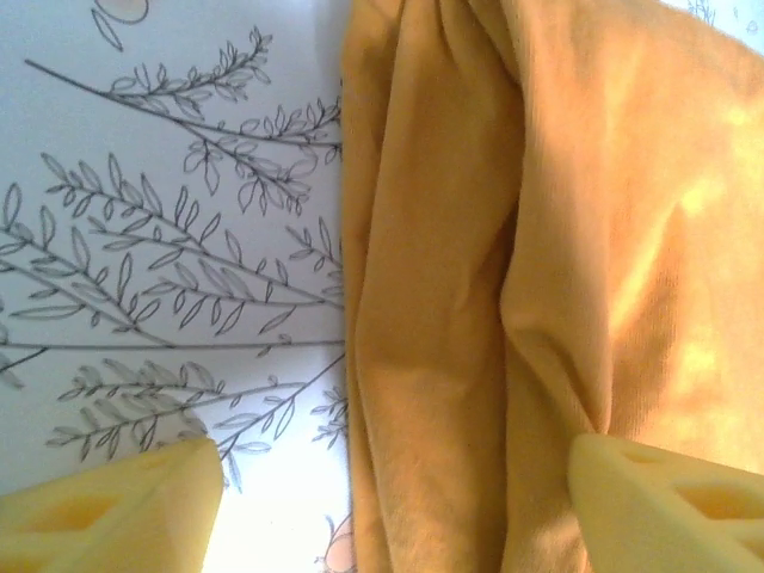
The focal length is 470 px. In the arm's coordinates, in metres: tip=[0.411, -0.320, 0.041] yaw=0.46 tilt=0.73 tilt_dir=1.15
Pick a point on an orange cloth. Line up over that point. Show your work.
Orange cloth: pixel (553, 203)
Where the gripper would land: (346, 431)
Offset right in the image ≈ 0.030 m
Offset up in the image ≈ 0.051 m
Image right, in the arm's axes = (cos(yaw), sin(yaw)) = (cos(0.46), sin(0.46)) = (0.896, 0.444)
Image up, in the arm's axes = (-sin(yaw), cos(yaw)) = (-0.444, 0.896)
Move = offset right × image right + offset up × image up = 0.030 × (0.896, 0.444) + 0.051 × (-0.444, 0.896) = (0.004, 0.059) m
New position = tip + move = (0.411, -0.320) + (0.004, 0.059) = (0.415, -0.261) m
Length of the move = √(0.004² + 0.059²) = 0.059 m
Lined up already (within 0.02 m)? 0.059 ≥ 0.02, so no
